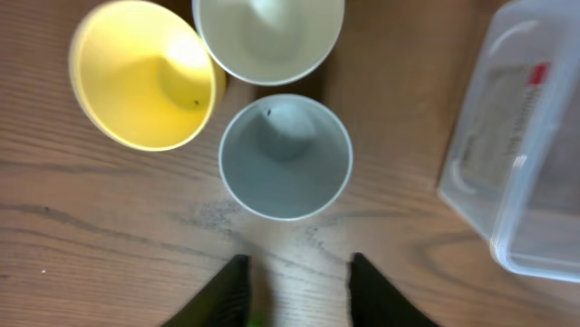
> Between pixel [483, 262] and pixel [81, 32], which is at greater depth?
pixel [483, 262]
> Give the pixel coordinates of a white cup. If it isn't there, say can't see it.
[267, 36]
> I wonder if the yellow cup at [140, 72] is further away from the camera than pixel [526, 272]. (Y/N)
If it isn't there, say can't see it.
Y
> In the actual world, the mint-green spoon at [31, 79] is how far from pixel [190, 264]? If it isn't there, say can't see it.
can't see it
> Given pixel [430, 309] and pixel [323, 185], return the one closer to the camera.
pixel [323, 185]
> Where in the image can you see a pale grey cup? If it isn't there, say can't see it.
[285, 156]
